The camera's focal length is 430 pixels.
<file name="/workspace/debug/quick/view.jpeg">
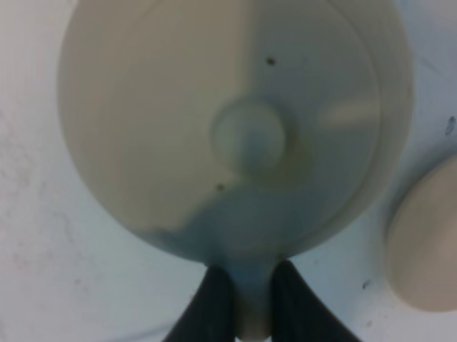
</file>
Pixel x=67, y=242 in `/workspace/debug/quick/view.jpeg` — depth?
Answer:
8.0 inches
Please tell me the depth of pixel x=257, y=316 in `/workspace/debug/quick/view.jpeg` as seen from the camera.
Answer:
4.1 inches
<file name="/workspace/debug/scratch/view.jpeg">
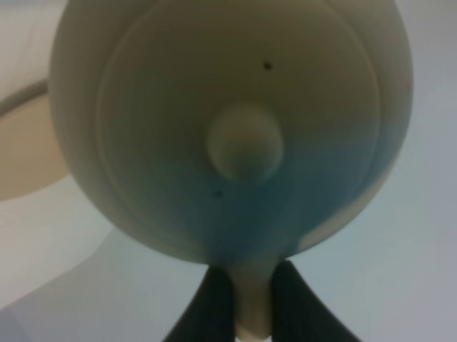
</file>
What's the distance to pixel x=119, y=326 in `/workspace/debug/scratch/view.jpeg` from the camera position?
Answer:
22.3 inches
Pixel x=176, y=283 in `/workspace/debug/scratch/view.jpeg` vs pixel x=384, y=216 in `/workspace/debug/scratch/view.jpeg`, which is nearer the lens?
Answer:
Pixel x=384, y=216 in `/workspace/debug/scratch/view.jpeg`
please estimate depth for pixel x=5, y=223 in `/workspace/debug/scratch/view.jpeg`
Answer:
13.5 inches
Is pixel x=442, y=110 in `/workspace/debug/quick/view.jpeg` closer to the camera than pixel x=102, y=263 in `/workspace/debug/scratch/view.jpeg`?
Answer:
Yes
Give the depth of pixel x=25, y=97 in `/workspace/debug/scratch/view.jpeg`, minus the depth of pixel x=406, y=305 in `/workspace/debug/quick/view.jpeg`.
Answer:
-2.0 inches
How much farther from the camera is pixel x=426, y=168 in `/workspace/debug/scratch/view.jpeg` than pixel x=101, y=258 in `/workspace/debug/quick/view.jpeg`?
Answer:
6.2 inches
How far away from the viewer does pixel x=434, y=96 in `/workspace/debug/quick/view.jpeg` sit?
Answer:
8.7 inches
